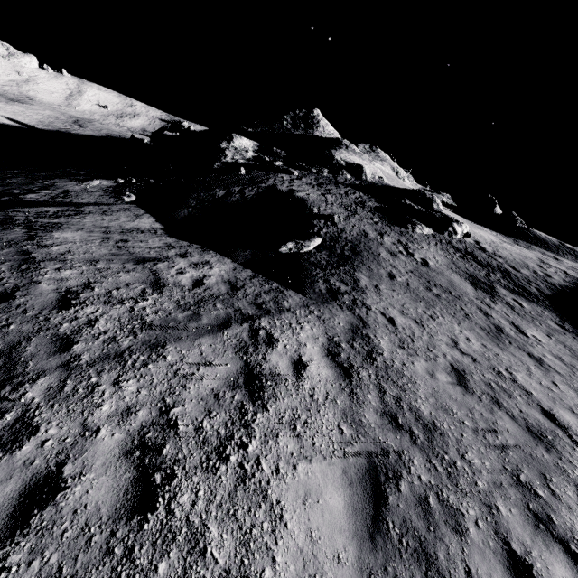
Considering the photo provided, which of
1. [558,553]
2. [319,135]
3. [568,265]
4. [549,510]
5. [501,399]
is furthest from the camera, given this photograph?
[319,135]

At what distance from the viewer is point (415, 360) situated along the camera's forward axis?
715cm

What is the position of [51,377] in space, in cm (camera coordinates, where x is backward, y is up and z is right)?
(-417, -127, -342)

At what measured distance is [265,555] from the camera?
3207 mm

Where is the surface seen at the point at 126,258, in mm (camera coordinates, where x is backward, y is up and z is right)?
(-8562, 896, -4803)

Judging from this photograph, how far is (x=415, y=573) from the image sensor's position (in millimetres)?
3453

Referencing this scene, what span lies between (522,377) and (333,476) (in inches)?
261

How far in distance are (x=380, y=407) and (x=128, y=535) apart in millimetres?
4305

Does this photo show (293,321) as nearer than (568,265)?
Yes

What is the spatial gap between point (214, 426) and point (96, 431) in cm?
150

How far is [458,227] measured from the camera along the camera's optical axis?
72.9ft

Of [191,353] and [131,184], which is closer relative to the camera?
[191,353]

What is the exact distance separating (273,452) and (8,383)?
3.79 m

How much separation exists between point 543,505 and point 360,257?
10415mm

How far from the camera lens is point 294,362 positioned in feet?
19.8

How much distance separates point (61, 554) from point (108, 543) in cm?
39

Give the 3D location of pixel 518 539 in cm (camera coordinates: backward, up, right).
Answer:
(-402, -349, 320)

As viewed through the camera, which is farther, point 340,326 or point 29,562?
point 340,326

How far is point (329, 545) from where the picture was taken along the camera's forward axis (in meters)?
3.49

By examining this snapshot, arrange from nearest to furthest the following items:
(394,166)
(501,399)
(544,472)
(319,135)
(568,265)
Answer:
(544,472) → (501,399) → (568,265) → (319,135) → (394,166)

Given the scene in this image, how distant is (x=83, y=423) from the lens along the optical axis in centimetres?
377

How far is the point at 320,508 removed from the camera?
3797 millimetres

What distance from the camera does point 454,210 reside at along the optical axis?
152 feet
